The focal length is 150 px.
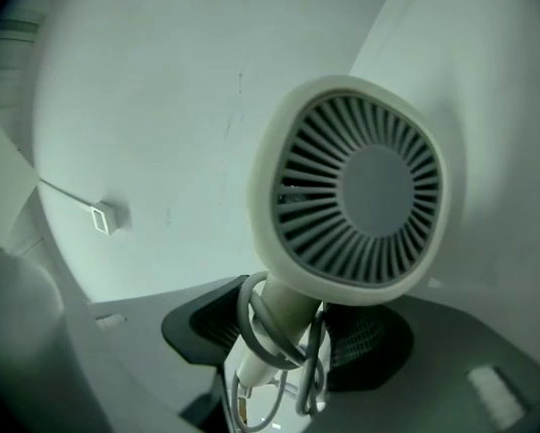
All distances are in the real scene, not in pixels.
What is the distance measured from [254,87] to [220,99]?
7.0cm

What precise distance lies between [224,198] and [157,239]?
0.894 feet

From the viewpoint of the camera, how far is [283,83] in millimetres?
226

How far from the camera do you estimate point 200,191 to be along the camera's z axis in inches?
13.48

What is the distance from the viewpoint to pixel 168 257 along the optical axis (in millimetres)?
451

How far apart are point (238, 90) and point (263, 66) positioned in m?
0.07

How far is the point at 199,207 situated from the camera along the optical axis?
363 mm

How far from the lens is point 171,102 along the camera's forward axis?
246 millimetres

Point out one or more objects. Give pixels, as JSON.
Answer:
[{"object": "grey cord", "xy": [272, 338]}]

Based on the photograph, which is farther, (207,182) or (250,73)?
(207,182)

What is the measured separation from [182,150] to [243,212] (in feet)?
0.65

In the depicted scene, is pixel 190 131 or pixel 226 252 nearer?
pixel 190 131

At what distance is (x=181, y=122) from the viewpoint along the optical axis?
268mm

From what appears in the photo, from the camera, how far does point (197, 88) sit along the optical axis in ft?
0.77

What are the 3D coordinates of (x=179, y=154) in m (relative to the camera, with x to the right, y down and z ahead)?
(-0.203, -0.133, 0.302)

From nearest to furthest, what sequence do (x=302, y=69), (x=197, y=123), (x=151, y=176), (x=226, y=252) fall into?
(x=302, y=69) < (x=197, y=123) < (x=151, y=176) < (x=226, y=252)

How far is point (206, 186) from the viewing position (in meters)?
0.34

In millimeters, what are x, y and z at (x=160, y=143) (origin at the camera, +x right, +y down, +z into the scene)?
(-252, -158, 289)
